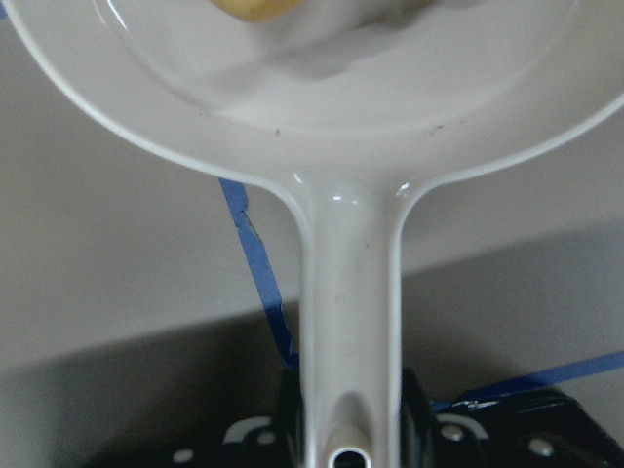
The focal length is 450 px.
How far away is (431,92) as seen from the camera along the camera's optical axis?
171 mm

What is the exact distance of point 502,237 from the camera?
0.211 metres

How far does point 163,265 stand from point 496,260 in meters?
0.159

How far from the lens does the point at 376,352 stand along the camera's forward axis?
144 mm

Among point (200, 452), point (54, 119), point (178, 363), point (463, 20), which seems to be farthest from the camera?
point (178, 363)

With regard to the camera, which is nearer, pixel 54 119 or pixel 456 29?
pixel 456 29

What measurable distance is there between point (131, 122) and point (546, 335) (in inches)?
8.31

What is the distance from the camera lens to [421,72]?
0.562ft

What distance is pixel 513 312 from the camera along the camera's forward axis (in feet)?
0.729

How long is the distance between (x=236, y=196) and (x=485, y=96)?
0.112 meters

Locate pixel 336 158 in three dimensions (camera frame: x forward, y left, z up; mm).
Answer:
(162, -8, 28)

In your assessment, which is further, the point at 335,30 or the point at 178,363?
the point at 178,363

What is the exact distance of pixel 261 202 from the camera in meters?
0.208

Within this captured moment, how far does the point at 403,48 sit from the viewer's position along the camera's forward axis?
172mm

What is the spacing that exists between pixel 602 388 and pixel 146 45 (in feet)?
0.880

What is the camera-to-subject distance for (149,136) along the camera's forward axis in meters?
0.146

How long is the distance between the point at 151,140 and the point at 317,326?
80 millimetres

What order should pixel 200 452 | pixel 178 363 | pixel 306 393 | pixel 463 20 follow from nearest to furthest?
pixel 200 452
pixel 306 393
pixel 463 20
pixel 178 363

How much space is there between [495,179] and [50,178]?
0.202m

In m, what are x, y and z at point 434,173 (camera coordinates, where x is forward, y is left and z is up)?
(0.156, -0.042, 0.022)

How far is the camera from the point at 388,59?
0.564 feet

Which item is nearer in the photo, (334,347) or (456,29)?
(334,347)

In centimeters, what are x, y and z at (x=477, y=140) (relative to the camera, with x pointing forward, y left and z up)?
(15.9, -5.7, 3.3)
